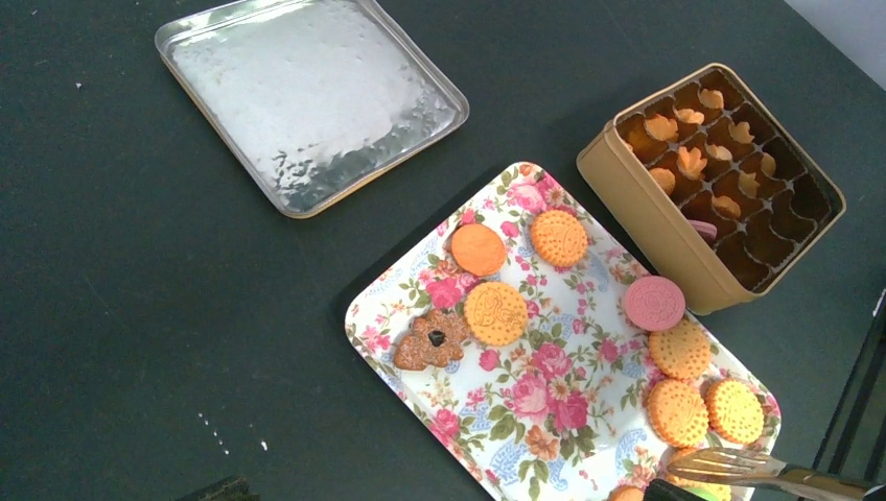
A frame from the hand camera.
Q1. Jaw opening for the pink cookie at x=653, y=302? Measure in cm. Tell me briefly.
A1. Looks like 5.0 cm.

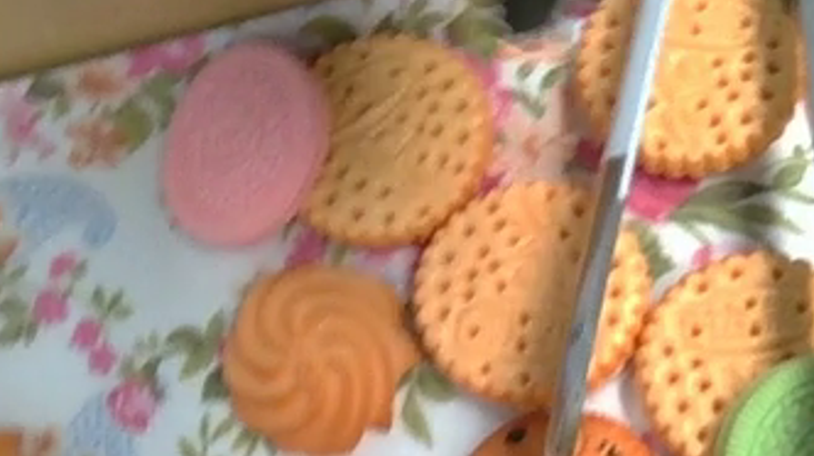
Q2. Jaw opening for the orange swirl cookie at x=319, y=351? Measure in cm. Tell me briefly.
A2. Looks like 3.6 cm.

